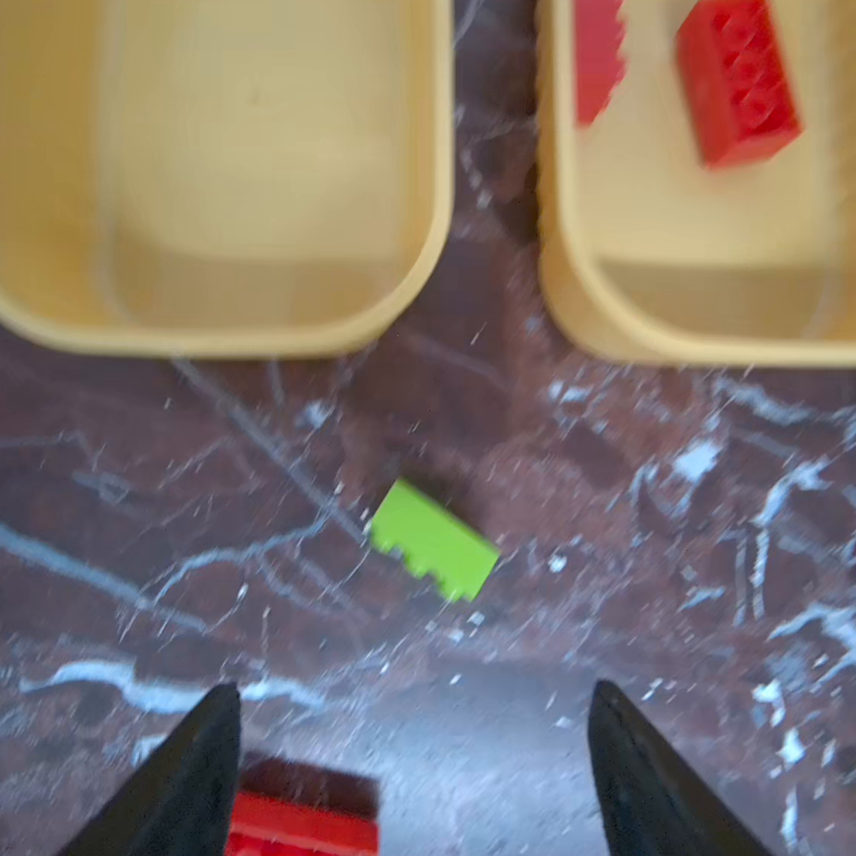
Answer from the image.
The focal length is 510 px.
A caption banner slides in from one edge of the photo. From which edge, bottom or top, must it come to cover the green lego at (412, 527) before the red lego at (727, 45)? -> Bottom
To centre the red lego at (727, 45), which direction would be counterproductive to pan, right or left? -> Left
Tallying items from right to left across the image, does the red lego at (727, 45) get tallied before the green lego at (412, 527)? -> Yes
